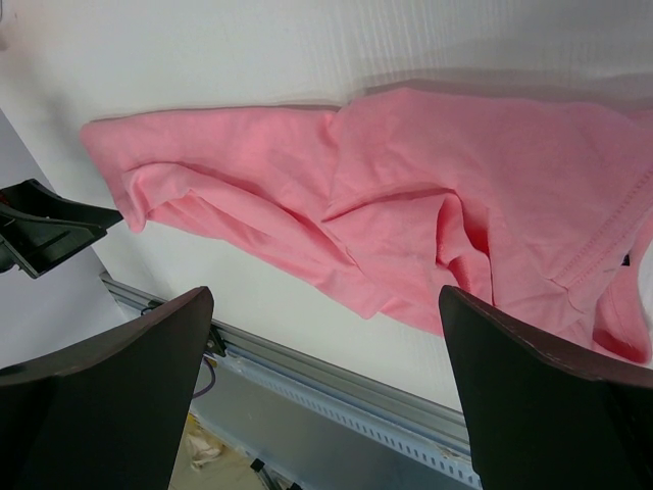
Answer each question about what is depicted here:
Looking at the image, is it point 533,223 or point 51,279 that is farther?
point 51,279

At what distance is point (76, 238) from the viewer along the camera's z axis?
0.442m

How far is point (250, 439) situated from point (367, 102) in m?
0.868

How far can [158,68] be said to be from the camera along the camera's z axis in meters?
0.361

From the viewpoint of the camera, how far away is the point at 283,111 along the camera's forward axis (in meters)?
0.294

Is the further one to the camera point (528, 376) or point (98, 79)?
point (98, 79)

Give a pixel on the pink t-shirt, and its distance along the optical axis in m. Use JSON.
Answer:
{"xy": [407, 214], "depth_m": 0.239}

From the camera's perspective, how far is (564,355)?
0.273 ft

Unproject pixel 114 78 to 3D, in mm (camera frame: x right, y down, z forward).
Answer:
(-222, -179, 410)

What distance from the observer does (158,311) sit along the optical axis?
0.380 ft

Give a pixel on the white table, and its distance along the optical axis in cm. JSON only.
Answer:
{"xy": [255, 52], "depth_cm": 28.8}

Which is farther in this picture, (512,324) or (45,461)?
(512,324)

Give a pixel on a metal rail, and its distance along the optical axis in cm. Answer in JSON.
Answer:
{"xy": [337, 393], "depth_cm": 51.4}

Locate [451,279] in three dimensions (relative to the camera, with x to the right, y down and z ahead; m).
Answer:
(0.077, 0.018, 0.246)

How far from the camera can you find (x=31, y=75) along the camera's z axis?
20.40 inches

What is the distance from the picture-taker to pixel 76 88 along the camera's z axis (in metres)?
0.469

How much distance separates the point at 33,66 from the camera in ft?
1.645

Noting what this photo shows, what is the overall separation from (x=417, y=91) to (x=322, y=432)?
1.789ft

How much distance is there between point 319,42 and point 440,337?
0.249 m

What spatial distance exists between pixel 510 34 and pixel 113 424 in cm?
22.5
